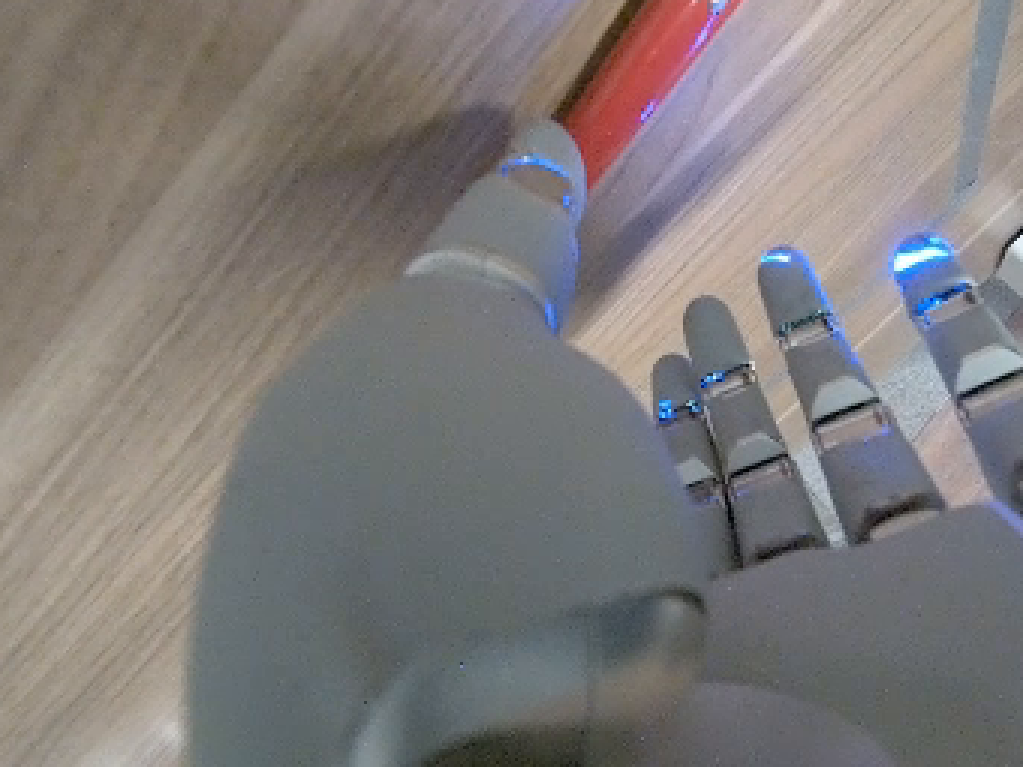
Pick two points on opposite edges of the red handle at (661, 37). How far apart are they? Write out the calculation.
True size ~ 1.5 cm
Edge pixels: (634, 18), (694, 59)
Size in the image = sqrt((694 - 634)**2 + (59 - 18)**2) = 73 px
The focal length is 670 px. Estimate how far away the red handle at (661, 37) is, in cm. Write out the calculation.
Distance = focal length * true size / size in the image = 670 * 1.5 / 73 = 13.8 cm
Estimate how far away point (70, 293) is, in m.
0.116
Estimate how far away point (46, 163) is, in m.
0.101
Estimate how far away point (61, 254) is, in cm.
11.1
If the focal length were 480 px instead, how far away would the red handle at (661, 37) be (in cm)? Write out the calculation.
Distance = focal length * true size / size in the image = 480 * 1.5 / 73 = 9.9 cm
